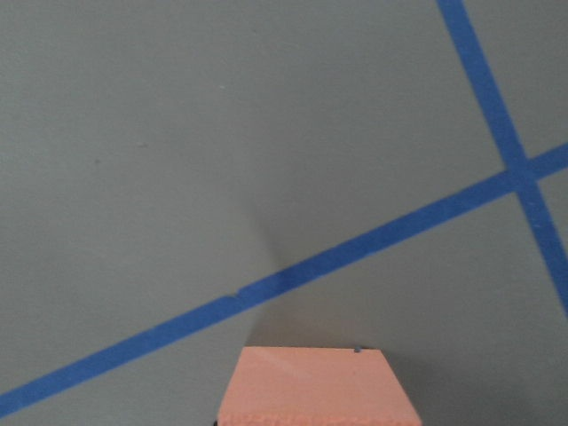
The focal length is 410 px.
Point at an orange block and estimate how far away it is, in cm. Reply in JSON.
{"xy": [308, 386], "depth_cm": 13.5}
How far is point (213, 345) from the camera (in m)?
0.184
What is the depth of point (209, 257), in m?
0.182
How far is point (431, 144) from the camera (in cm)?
17.7
